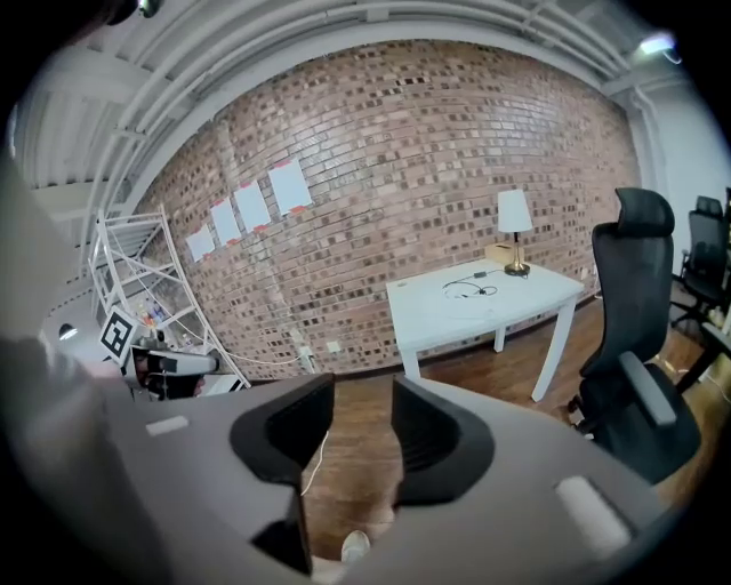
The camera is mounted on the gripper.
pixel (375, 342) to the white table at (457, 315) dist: 30.7 inches.
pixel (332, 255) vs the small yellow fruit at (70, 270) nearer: Not visible.
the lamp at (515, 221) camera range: 22.1 inches.
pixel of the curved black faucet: No curved black faucet in this image.
